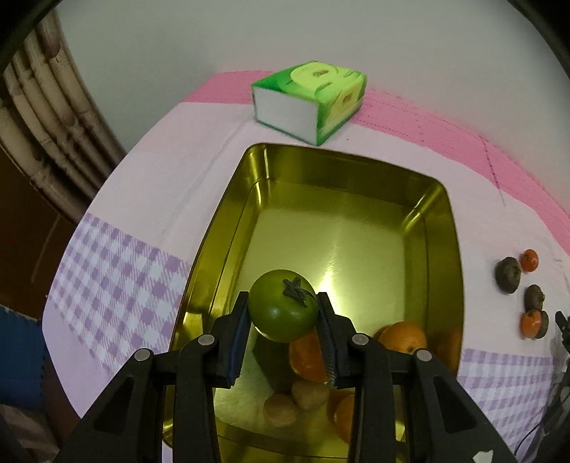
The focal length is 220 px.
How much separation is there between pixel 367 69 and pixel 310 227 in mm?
337

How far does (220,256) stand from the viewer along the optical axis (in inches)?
6.24

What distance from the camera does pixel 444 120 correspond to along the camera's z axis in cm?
27.5

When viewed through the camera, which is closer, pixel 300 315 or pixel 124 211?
pixel 300 315

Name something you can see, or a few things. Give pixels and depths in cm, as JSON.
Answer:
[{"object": "oranges", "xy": [402, 337], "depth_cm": 12.0}, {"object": "gold tin", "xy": [441, 221], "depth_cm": 14.9}, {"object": "green tomato", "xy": [283, 305], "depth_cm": 9.7}]

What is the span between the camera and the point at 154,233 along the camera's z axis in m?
0.191

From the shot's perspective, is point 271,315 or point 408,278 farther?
point 408,278

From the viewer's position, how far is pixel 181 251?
180 mm

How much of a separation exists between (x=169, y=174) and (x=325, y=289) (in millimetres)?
212

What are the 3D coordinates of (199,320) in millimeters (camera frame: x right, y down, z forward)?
(-57, 53, 135)

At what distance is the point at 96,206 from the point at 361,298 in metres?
0.332

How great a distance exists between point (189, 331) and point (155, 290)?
0.069m

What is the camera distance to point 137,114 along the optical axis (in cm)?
55.1

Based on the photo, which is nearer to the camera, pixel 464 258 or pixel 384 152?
pixel 464 258

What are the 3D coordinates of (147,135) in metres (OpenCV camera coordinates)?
(-0.219, -0.172, 0.273)

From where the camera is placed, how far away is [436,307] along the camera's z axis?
0.139 m

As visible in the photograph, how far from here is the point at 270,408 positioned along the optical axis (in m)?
0.111

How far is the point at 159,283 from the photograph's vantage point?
16.7 cm
